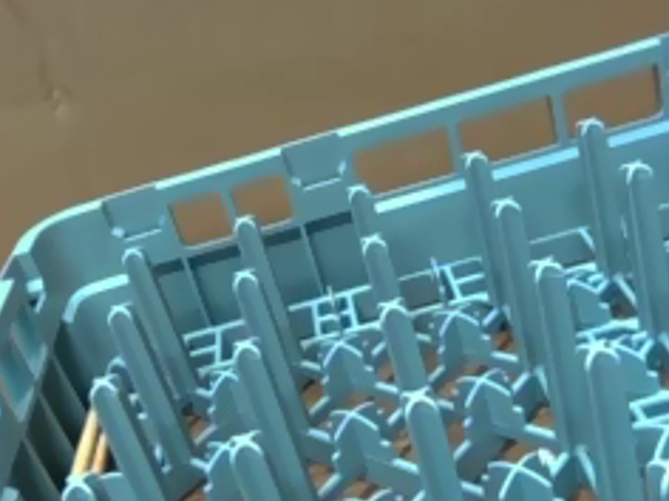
Operator: How far into the scene is point (x=633, y=292), counting from the camera? Roughly is fine. Tell me briefly.
Robot: Looks like 40 cm.
Operator: What's the z-distance of point (x=32, y=496) from the camera? Roughly is fine. Tell me briefly.
Robot: Point (x=32, y=496) sits about 37 cm away.
Operator: Which would the camera see as farther away: point (x=466, y=471) or point (x=182, y=329)? Tell me briefly.
Robot: Looks like point (x=182, y=329).
